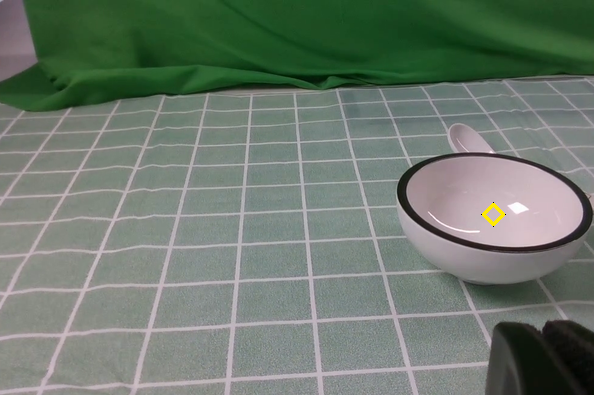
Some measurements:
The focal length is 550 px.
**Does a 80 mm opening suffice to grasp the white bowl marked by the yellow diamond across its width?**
no

